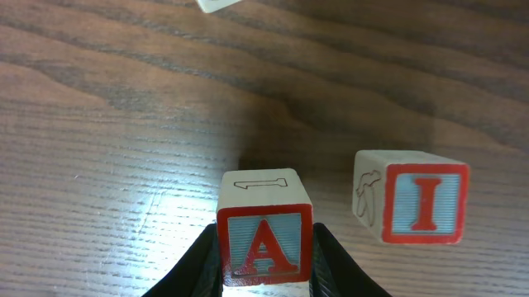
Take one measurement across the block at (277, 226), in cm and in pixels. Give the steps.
Actual span ~ 2.9 cm
Endpoints: (217, 229), (312, 225)
Span in pixels = sqrt((312 - 217)**2 + (229 - 225)**2) = 95 px
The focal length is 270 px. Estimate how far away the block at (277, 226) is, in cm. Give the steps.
Distance = focal length * actual span / span in pixels = 270 * 2.9 / 95 = 8.2 cm
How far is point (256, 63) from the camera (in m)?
0.117
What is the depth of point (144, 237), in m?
0.127
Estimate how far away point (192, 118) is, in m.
0.120
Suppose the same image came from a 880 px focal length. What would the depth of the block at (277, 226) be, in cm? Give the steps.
Distance = focal length * actual span / span in pixels = 880 * 2.9 / 95 = 26.9 cm
